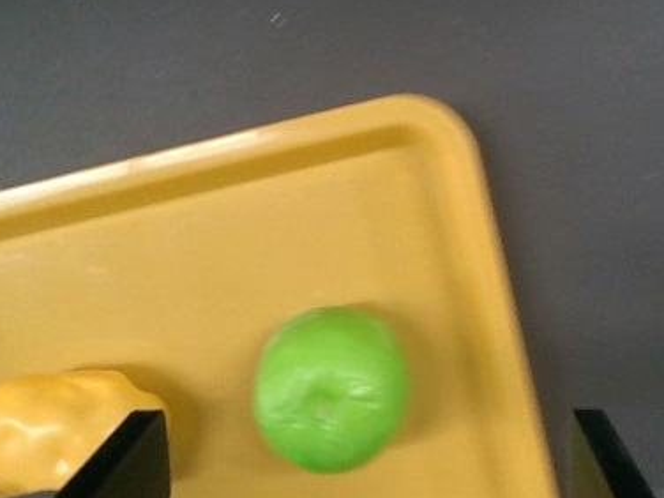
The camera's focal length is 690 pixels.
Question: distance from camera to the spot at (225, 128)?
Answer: Around 36.0 cm

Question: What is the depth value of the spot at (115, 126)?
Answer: Around 36.7 cm

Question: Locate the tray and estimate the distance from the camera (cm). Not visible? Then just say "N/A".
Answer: (186, 246), 36.6 cm

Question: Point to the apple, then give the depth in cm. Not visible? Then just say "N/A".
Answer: (334, 385), 30.2 cm

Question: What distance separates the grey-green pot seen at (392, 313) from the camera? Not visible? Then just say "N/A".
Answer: N/A

